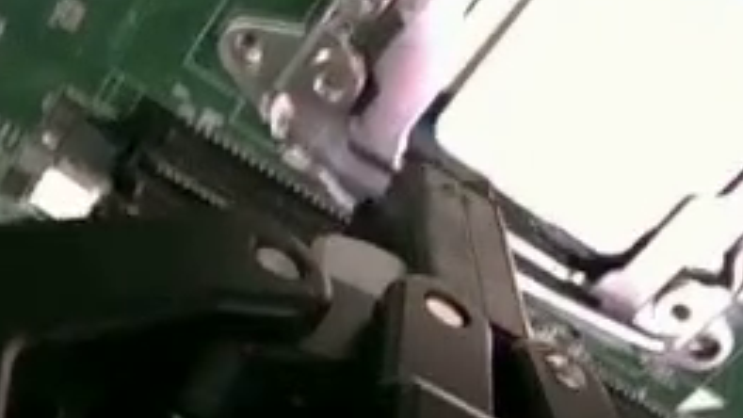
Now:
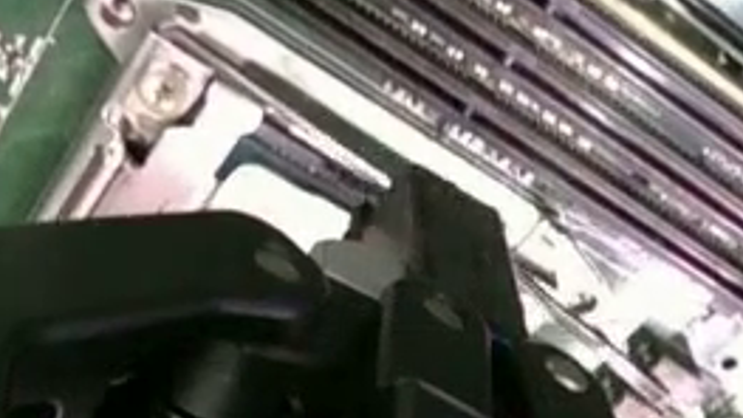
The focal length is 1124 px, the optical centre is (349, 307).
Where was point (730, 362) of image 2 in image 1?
out of view
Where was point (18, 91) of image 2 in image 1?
out of view
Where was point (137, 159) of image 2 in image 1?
out of view
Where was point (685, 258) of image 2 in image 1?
out of view
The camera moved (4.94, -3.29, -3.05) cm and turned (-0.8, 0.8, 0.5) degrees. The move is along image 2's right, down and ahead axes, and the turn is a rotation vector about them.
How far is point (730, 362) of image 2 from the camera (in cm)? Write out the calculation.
In image 1: out of view, so can't triangulate
Estimated depth ≈ 20.9 cm
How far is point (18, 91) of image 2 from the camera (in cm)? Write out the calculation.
In image 1: out of view, so can't triangulate
Estimated depth ≈ 18.4 cm
